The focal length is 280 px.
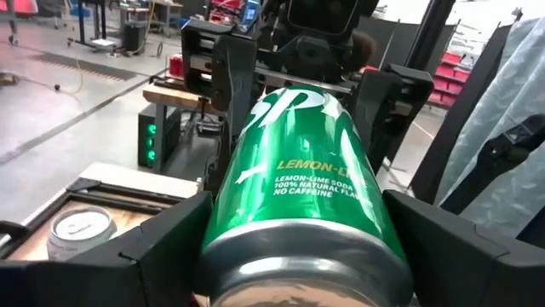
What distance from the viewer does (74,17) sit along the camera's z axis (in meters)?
4.99

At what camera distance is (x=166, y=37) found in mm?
5497

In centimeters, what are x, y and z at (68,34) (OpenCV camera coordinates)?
(-379.4, -223.3, 503.1)

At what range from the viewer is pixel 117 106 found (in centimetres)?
331.4

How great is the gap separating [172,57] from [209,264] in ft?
6.31

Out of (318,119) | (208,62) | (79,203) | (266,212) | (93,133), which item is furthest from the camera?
(93,133)

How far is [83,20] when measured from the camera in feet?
15.86

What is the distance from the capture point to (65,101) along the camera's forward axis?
3114 mm

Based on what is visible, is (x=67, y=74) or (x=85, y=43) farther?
(x=85, y=43)

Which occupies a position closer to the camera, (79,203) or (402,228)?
(402,228)

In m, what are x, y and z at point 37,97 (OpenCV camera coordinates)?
(-2.634, -0.647, 3.040)

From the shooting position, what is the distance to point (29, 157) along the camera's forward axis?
215.0 centimetres

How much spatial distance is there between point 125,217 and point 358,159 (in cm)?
73.7

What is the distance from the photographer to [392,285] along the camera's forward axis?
0.229 ft

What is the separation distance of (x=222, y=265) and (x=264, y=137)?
0.05 meters

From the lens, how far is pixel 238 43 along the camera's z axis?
0.17 metres

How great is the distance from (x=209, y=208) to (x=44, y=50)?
575.8 cm

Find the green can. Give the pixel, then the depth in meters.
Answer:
[295,184], 0.079 meters
